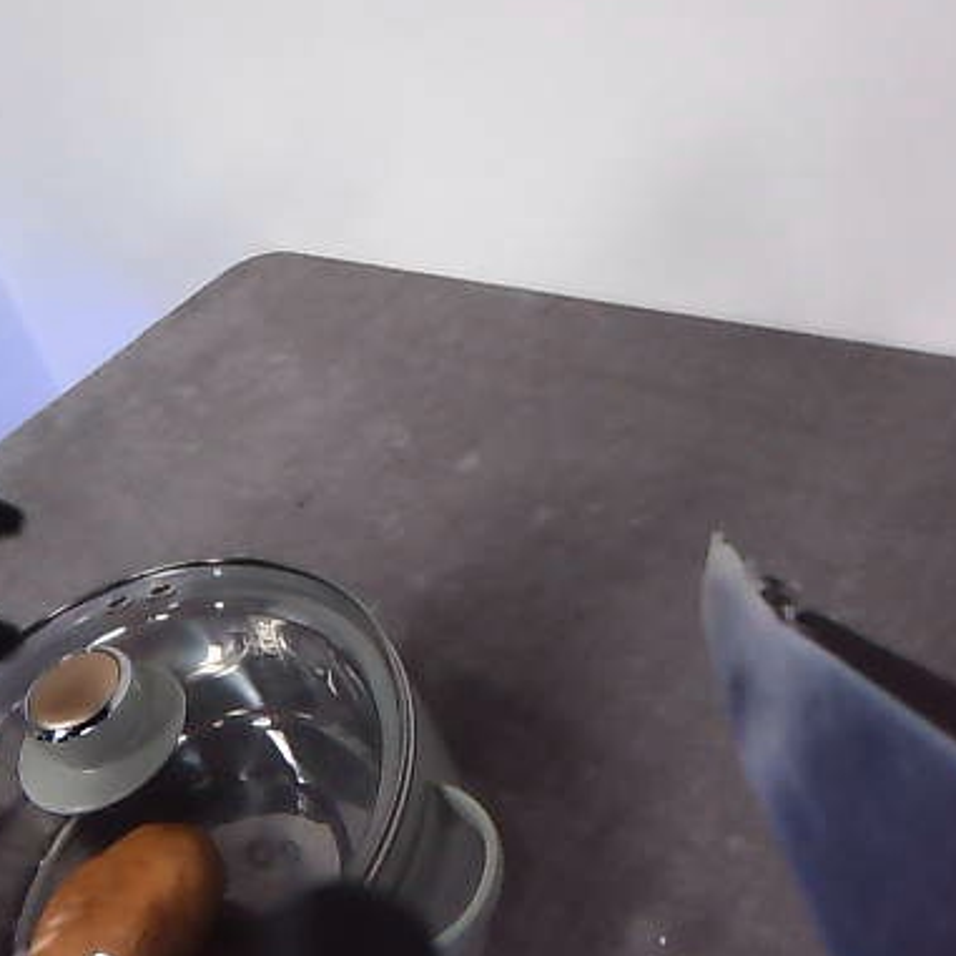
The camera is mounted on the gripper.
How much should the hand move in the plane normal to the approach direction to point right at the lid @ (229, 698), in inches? 1.8 inches left and 10.8 inches down
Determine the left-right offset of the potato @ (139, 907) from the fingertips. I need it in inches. 2.9 inches left
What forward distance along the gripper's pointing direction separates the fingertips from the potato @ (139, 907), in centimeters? 23.2 centimeters
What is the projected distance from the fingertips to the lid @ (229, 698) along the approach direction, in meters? 0.343 meters
